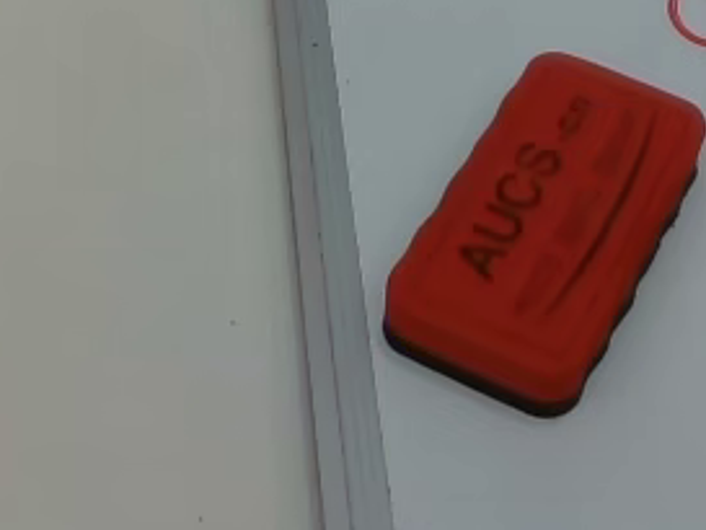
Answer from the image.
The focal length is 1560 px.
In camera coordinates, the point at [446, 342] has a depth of 41.5 cm.
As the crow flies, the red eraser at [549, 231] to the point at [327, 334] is 6.8 cm.
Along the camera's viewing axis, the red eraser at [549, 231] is 43.0 cm out.
